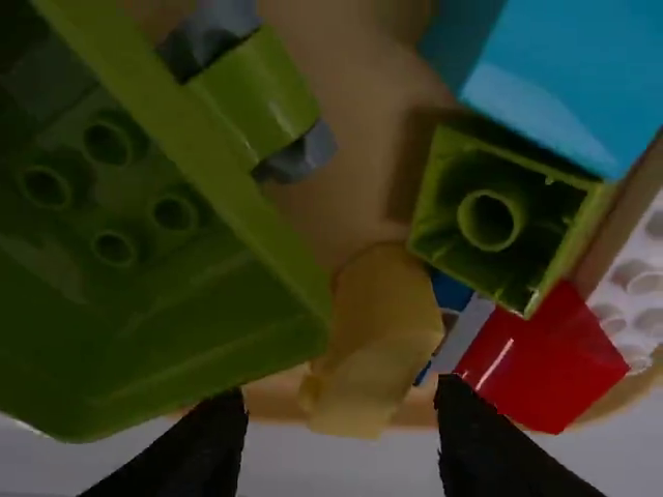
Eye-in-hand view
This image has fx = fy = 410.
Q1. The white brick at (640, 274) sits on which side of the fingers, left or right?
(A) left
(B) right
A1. B

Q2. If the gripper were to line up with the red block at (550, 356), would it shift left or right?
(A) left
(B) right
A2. B

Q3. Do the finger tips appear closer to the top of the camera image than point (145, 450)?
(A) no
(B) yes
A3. B

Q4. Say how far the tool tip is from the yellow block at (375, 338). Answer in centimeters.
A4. 1.8 centimeters

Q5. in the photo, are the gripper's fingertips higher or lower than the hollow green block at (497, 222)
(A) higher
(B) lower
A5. B

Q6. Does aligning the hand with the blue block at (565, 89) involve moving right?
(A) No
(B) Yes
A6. B

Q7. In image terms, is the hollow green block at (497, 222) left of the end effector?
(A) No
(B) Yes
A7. A

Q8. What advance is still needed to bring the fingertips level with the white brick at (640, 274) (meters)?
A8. 0.024 meters

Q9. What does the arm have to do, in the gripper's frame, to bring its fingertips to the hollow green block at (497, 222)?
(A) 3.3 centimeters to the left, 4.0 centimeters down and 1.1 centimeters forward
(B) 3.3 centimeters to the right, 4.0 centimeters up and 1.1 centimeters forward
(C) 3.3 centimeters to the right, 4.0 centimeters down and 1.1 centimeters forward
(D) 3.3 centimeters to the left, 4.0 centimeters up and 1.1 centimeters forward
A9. B

